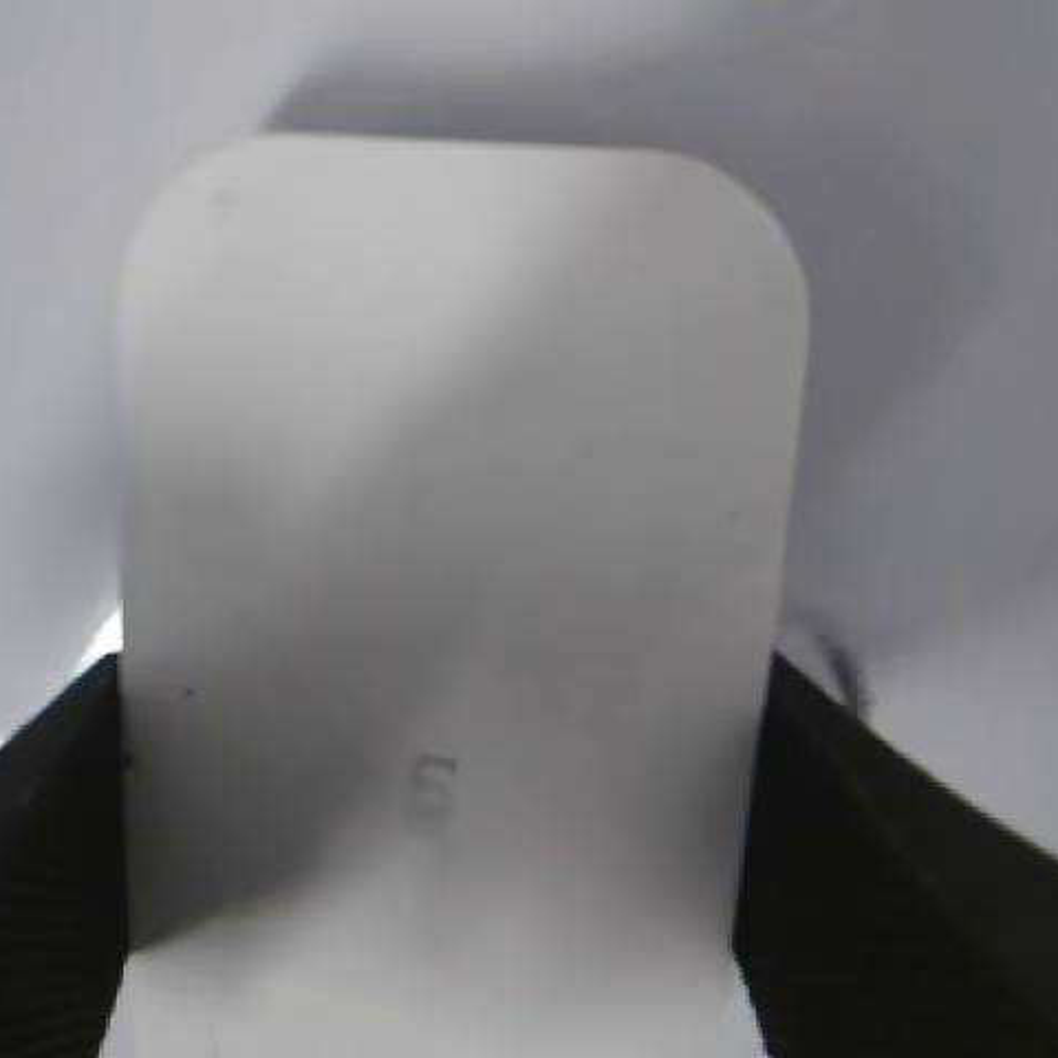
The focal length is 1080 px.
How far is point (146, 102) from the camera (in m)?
0.129
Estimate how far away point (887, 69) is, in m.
0.123
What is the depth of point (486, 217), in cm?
9.2
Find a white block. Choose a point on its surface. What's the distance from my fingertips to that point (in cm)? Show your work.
Where the fingertips would meet: pixel (428, 716), depth: about 12.1 cm
White block: pixel (444, 598), depth: about 9.9 cm
Ahead = object depth - fingertip depth = 9.9 - 12.1 = -2.2 cm
Right of the fingertips: about 0.2 cm
Down from the fingertips: about -1.5 cm
Straight-line distance = sqrt(ahead^2 + right^2 + down^2) = sqrt((-2.2)^2 + 0.2^2 + (-1.5)^2) = 2.7 cm
